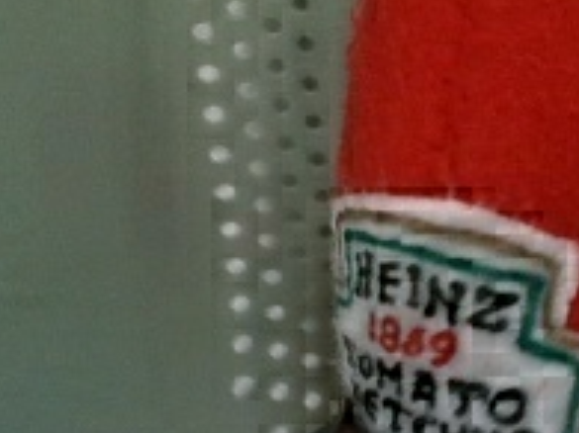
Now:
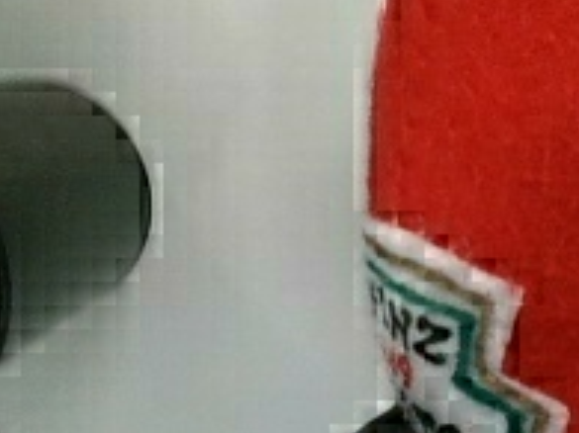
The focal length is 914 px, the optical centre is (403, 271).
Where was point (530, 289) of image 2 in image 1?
moved
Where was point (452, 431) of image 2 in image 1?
moved
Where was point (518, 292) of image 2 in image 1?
moved
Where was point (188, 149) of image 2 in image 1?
out of view
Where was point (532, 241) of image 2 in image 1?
moved
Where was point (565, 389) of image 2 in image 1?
moved
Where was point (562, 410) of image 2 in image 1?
moved
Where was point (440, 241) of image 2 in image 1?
moved
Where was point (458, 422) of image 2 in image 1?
moved
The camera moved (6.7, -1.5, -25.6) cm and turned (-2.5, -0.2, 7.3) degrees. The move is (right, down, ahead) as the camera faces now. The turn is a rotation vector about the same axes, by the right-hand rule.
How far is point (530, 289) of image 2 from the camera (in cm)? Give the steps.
In image 1: it moved, so can't triangulate
Depth ≈ 12.6 cm
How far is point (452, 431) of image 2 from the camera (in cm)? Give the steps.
In image 1: it moved, so can't triangulate
Depth ≈ 13.3 cm
